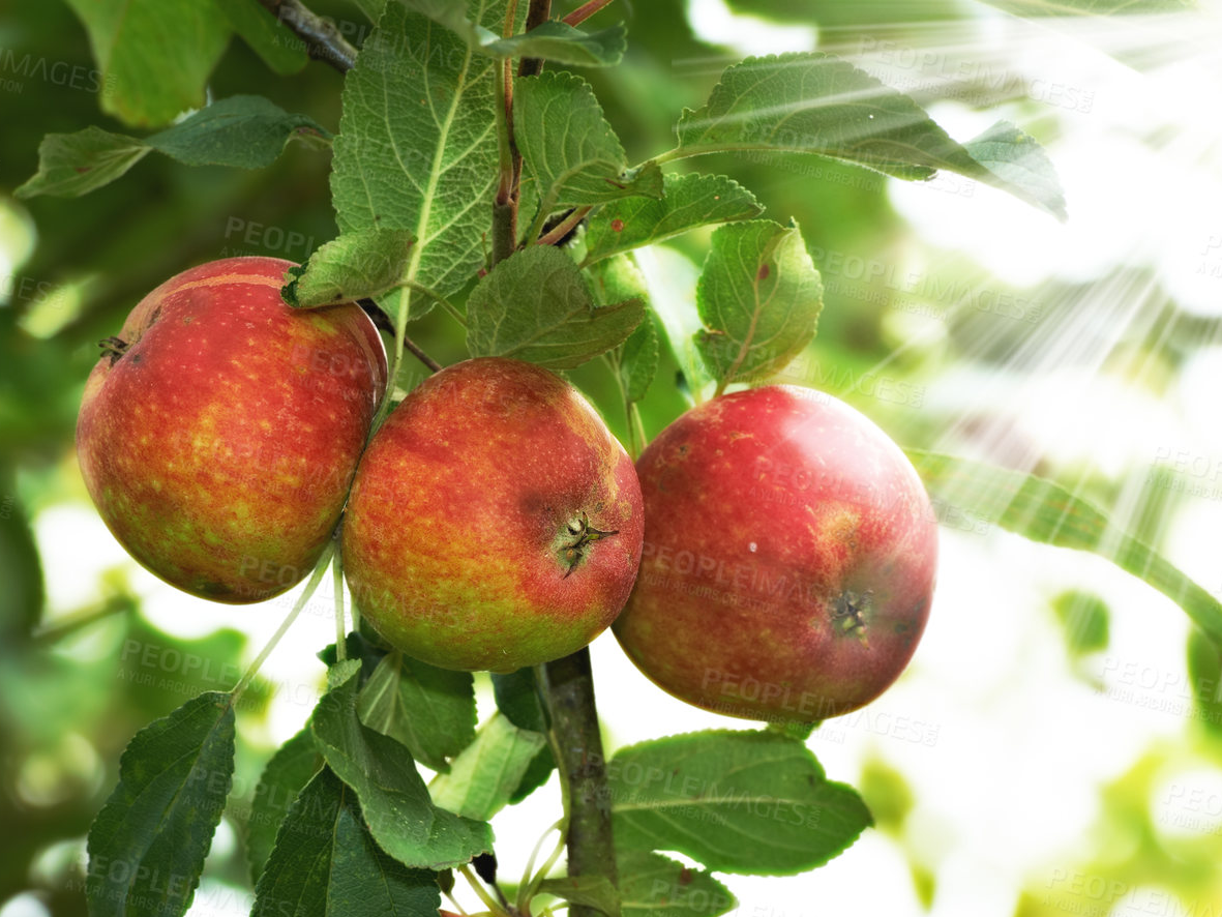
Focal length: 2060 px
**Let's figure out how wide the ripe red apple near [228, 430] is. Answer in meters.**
~0.069 m

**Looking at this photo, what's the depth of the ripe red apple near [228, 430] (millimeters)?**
~407 mm

